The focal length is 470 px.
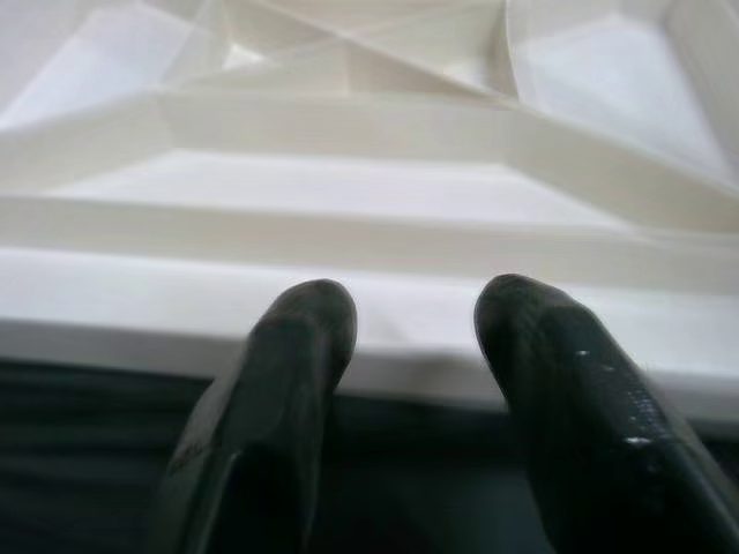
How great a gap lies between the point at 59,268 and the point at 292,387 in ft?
0.40

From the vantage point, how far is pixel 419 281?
0.446ft

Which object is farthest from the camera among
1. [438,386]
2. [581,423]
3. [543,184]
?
[543,184]

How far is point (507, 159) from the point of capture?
0.17 meters

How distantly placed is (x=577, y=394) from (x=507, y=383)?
21 mm

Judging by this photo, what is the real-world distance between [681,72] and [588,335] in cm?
20.0

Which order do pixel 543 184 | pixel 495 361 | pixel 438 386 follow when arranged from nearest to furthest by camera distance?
pixel 495 361 < pixel 438 386 < pixel 543 184

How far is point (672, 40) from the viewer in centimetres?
21.8

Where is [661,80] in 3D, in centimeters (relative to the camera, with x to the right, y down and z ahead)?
(12.3, -8.5, 20.2)

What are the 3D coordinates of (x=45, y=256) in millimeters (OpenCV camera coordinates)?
(-104, -7, 149)

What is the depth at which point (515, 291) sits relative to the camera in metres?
0.09

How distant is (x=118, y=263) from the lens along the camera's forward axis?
14.7 cm

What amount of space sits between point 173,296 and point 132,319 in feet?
0.04

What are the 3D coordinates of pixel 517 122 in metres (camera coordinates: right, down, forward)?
(0.049, -0.053, 0.163)

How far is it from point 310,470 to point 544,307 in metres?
0.04

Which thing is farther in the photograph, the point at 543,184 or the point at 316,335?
the point at 543,184

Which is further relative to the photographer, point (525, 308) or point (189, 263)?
point (189, 263)

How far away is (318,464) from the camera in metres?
0.07

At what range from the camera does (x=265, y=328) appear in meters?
0.07

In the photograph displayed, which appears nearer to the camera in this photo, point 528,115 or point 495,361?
point 495,361

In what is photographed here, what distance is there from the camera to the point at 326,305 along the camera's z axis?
0.09 meters

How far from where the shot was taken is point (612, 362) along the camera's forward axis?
0.203 ft
